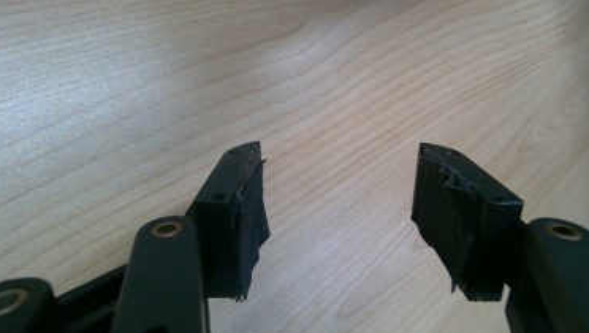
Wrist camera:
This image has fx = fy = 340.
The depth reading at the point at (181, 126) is 13.2 cm.
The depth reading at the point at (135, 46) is 12.6 cm.
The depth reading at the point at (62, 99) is 11.5 cm.
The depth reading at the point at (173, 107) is 13.1 cm.
